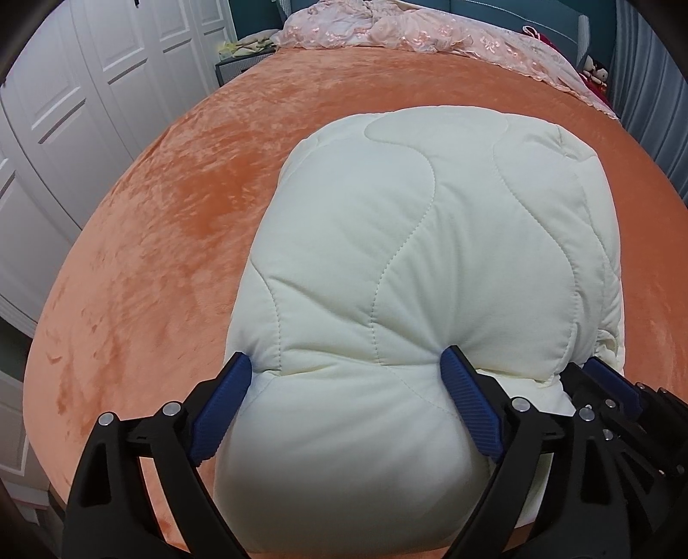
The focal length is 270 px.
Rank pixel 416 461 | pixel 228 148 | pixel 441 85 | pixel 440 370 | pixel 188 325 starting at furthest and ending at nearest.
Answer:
1. pixel 441 85
2. pixel 228 148
3. pixel 188 325
4. pixel 440 370
5. pixel 416 461

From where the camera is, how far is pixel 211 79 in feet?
3.692

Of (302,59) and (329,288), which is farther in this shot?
(302,59)

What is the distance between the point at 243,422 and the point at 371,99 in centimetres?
49.6

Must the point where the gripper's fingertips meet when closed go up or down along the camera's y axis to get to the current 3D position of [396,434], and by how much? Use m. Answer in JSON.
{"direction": "down", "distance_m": 0.022}

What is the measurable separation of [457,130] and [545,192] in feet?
0.204

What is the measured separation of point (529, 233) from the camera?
0.326ft

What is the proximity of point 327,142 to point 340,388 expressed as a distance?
14.6cm

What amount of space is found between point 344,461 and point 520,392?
0.275ft

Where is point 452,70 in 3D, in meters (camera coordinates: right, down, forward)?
(0.320, -0.615, 0.548)

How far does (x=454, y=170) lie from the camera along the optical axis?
0.370 feet

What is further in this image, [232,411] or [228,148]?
[228,148]

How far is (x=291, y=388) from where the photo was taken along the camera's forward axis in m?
0.098

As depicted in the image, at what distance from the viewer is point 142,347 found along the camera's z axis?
175 mm

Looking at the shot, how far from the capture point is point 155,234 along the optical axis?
24.5 centimetres

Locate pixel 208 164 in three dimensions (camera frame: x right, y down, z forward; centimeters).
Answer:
(-18.9, -16.2, 31.2)

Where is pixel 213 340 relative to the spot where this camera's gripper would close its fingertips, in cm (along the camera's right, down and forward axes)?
(-9.8, 1.1, 4.9)

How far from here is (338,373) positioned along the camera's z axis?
10.0 cm

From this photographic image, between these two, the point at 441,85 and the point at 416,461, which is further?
the point at 441,85

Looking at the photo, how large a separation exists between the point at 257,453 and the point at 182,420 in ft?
0.119

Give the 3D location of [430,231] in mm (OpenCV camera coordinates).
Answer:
(37, -21, 108)

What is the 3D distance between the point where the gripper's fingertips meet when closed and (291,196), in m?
0.084

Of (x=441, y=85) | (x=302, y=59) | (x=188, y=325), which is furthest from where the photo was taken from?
(x=302, y=59)

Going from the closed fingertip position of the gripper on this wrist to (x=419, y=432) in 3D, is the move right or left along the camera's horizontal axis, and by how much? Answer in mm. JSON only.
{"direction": "right", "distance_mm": 28}

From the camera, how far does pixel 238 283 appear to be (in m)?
0.206

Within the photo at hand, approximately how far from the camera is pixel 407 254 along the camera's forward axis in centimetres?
10.8

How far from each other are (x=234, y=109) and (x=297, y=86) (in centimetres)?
15.4
